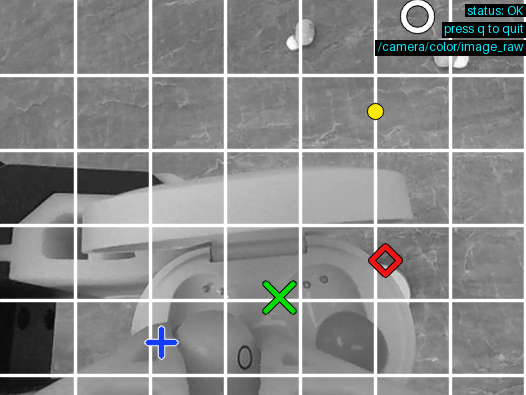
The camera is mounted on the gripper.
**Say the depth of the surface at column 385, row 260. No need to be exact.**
Depth: 0.38m.

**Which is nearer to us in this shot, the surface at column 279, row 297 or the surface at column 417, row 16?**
The surface at column 279, row 297, I think.

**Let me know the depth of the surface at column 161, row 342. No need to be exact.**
The depth is 0.09m.

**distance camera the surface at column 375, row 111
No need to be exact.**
The camera is 0.38m from the surface at column 375, row 111.

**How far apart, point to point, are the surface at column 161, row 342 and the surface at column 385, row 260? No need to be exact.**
Straight line: 0.31m.

